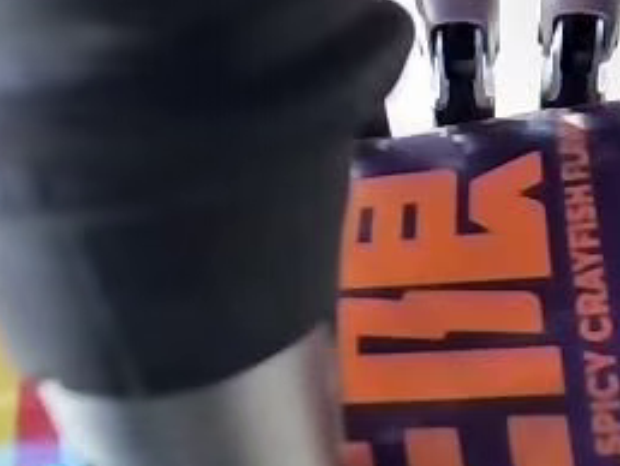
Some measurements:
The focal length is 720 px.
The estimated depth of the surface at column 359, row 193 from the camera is 10.1 centimetres.
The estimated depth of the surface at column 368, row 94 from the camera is 6.1 centimetres.
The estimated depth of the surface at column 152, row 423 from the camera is 6.6 centimetres.
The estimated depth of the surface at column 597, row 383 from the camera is 8.3 centimetres.
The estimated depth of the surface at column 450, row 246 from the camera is 9.2 centimetres.
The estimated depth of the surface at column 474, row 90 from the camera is 14.7 centimetres.
